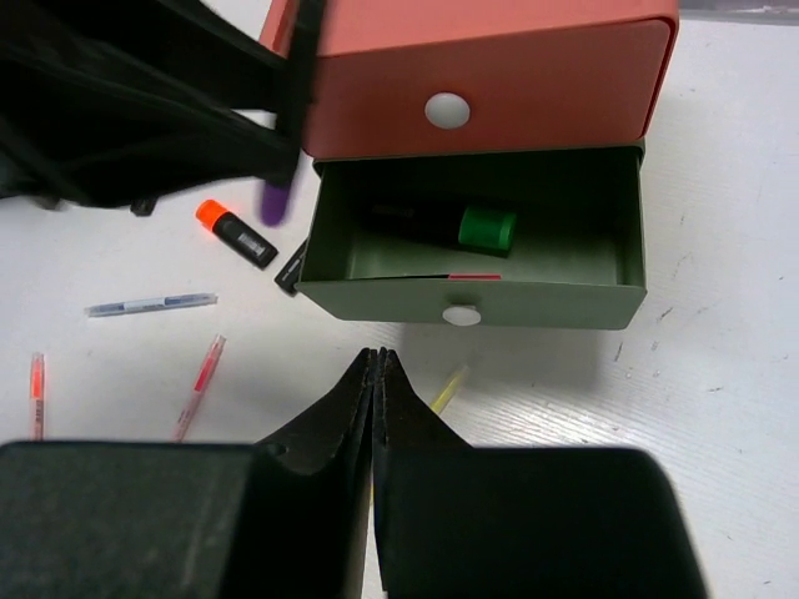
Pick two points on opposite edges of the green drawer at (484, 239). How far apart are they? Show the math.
Actual size: about 18.6 cm
Edge pixels: (309, 243), (642, 236)
Apparent size = sqrt((642 - 309)^2 + (243 - 236)^2) = 333 px
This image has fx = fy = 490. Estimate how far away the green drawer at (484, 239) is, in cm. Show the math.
Depth = focal length * actual size / apparent size = 490 * 18.6 / 333 = 27.4 cm
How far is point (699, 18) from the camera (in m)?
0.44
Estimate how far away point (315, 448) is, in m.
0.08
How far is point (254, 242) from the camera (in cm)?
46.3
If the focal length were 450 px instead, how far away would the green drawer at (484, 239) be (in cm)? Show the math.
Depth = focal length * actual size / apparent size = 450 * 18.6 / 333 = 25.1 cm
